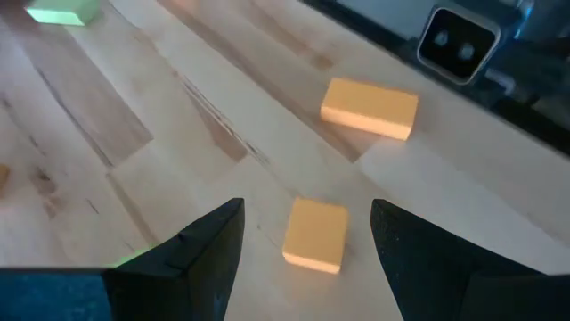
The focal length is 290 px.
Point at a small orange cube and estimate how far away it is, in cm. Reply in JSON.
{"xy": [315, 234], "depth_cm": 14.6}
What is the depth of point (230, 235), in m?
0.084
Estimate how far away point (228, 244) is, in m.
0.083
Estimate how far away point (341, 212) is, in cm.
15.0
